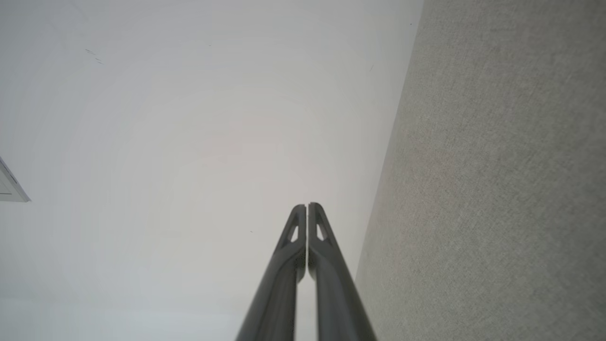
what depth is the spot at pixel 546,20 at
0.131 m.

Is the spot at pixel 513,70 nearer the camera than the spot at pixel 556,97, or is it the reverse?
The spot at pixel 556,97.

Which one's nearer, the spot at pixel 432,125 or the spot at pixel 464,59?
The spot at pixel 464,59.

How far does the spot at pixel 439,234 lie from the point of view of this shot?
0.236 m.

